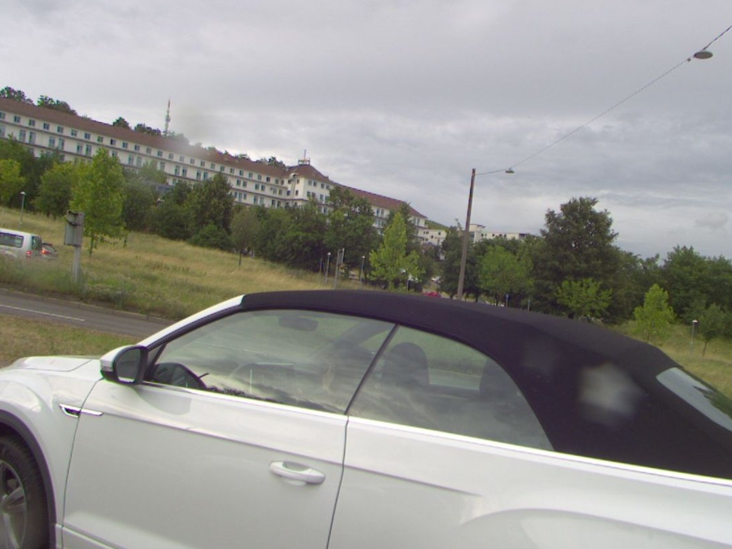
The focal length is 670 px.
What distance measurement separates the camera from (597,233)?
249 ft

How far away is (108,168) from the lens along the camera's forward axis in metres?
47.4

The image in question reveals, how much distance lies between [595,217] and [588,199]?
90.3 inches

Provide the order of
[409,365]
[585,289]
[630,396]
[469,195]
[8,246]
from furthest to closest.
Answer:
[585,289], [469,195], [8,246], [409,365], [630,396]

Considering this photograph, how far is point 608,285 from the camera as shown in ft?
242

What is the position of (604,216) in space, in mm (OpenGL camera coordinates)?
(28339, 6661, -78659)

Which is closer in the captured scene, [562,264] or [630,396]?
[630,396]

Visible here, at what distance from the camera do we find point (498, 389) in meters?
2.90

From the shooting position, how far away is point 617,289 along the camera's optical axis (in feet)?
250

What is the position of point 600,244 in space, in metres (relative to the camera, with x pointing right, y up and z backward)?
(26.59, 3.22, -74.86)

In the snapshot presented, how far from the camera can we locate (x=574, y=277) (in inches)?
2942

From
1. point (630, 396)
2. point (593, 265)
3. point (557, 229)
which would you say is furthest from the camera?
point (557, 229)

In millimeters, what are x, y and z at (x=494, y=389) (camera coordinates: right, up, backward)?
(596, -510, -3052)

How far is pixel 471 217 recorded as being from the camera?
145 ft

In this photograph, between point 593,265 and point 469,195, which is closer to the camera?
point 469,195

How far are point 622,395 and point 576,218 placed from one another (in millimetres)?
79912

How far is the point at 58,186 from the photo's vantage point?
78.8 m

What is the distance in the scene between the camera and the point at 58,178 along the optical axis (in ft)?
260

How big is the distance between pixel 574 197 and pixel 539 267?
9.00 m

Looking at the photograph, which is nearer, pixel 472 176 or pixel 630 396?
pixel 630 396

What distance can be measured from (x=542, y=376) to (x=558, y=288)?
71.0m

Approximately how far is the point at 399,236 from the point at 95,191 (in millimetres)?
20785

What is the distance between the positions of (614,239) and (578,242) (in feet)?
17.2
